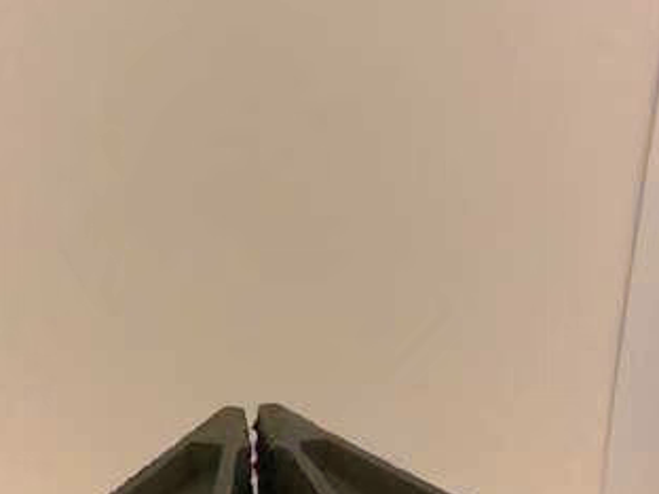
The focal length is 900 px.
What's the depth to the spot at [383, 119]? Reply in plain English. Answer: The spot at [383, 119] has a depth from the camera of 56.5 cm.
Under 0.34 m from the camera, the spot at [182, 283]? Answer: Nope.
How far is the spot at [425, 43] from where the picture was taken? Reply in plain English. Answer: The camera is separated from the spot at [425, 43] by 55.7 cm.
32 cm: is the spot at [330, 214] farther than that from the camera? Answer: Yep.
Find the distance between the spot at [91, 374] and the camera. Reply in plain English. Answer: The distance from the camera to the spot at [91, 374] is 58.4 cm.
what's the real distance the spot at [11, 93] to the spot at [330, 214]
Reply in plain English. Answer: The distance of the spot at [11, 93] from the spot at [330, 214] is about 21.1 cm.
